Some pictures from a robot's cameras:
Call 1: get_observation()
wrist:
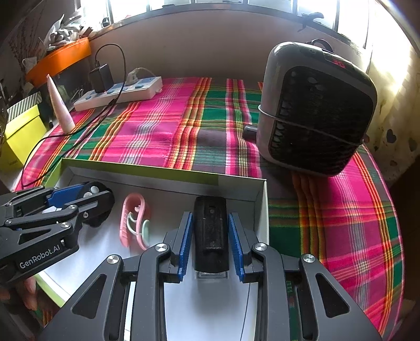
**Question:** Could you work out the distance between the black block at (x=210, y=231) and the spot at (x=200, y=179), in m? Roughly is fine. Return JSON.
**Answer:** {"estimate_m": 0.04}

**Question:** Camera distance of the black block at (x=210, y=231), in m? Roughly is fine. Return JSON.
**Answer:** {"estimate_m": 0.11}

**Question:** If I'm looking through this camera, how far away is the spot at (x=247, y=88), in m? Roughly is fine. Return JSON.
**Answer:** {"estimate_m": 0.31}

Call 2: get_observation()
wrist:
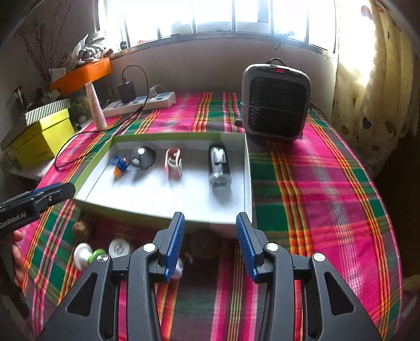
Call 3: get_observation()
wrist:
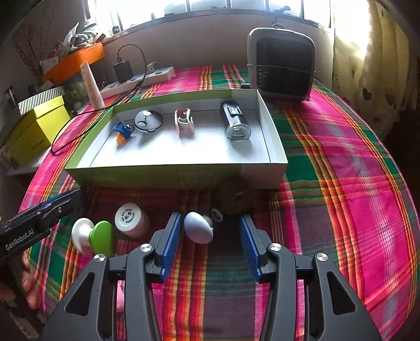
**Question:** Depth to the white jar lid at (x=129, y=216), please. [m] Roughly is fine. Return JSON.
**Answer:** {"estimate_m": 0.12}

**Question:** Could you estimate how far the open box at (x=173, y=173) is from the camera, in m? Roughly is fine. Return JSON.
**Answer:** {"estimate_m": 0.13}

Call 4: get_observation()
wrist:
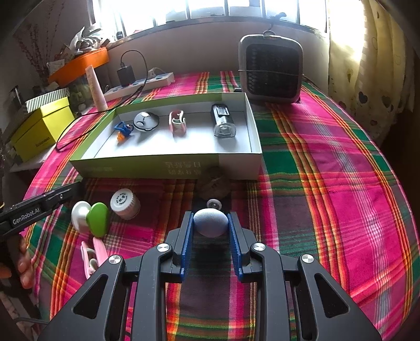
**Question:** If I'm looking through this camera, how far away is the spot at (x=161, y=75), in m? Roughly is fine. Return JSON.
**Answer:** {"estimate_m": 0.42}

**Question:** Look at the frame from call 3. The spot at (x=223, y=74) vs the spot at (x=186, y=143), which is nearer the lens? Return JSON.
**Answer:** {"estimate": "spot at (x=186, y=143)"}

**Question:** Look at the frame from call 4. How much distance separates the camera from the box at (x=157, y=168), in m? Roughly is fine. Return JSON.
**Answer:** {"estimate_m": 0.16}

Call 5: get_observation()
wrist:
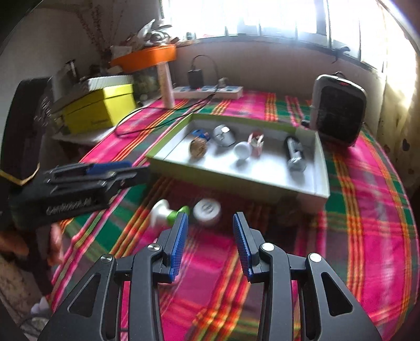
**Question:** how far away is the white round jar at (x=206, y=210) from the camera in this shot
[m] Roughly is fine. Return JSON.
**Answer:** {"estimate_m": 0.17}

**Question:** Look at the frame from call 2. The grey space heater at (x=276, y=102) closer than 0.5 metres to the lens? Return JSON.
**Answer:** {"estimate": true}

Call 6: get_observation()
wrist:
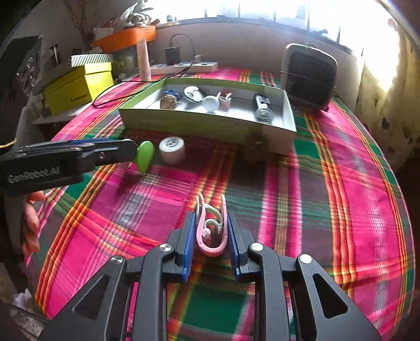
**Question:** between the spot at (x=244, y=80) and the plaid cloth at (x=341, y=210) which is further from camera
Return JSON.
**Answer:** {"estimate": "spot at (x=244, y=80)"}

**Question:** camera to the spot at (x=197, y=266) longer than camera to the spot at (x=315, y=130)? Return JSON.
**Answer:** {"estimate": false}

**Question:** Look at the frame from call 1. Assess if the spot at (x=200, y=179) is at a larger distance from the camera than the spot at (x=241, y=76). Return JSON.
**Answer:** {"estimate": false}

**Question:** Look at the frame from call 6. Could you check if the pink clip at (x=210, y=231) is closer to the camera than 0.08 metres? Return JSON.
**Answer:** {"estimate": false}

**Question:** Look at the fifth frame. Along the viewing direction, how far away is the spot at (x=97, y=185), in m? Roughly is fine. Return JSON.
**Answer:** {"estimate_m": 0.09}

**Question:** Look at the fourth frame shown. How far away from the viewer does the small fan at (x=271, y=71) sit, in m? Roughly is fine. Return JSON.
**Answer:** {"estimate_m": 0.22}

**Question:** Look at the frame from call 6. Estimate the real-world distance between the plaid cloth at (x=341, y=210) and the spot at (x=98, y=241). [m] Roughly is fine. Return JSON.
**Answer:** {"estimate_m": 0.24}

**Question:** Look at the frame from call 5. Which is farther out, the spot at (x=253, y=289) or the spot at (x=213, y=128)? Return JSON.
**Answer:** {"estimate": "spot at (x=213, y=128)"}

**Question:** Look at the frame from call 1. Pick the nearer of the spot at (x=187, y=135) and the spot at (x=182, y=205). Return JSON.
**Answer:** {"estimate": "spot at (x=182, y=205)"}

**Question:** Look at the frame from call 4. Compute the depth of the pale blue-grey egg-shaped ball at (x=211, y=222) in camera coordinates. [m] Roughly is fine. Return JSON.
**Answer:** {"estimate_m": 0.11}

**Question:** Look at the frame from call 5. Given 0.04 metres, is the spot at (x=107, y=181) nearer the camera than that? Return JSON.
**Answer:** {"estimate": false}

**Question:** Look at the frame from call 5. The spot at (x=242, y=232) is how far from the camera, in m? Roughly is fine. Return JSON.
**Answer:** {"estimate_m": 0.09}

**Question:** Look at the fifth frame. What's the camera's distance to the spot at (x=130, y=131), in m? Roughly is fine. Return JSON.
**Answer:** {"estimate_m": 0.37}

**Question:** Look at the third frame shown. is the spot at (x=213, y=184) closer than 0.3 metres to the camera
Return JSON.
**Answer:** {"estimate": true}

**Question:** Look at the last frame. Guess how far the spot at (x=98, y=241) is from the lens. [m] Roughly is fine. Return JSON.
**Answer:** {"estimate_m": 0.11}

